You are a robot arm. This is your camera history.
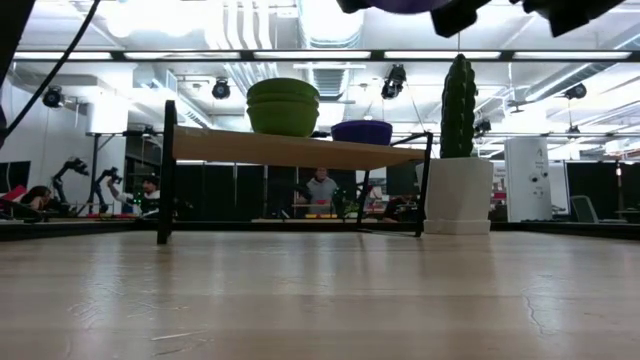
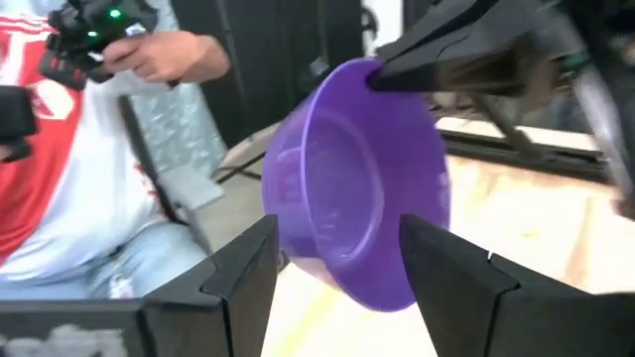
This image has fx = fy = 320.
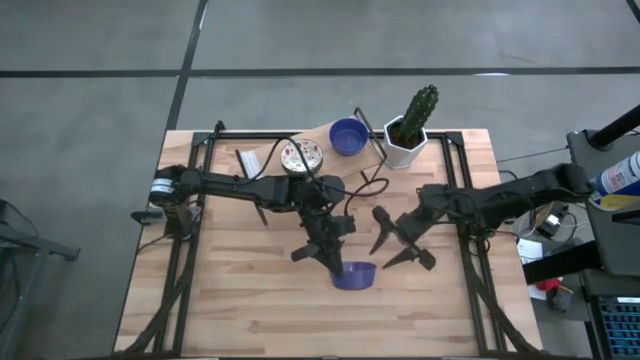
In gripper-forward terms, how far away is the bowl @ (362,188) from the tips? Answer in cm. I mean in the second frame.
Approx. 8.2 cm
